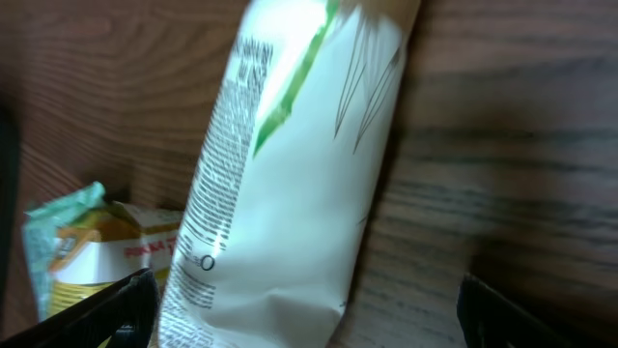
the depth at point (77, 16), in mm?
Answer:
245 mm.
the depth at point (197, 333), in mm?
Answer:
106 mm.
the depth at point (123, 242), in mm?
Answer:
133 mm.
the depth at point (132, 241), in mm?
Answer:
137 mm.
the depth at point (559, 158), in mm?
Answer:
88 mm.
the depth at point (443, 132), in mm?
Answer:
104 mm.
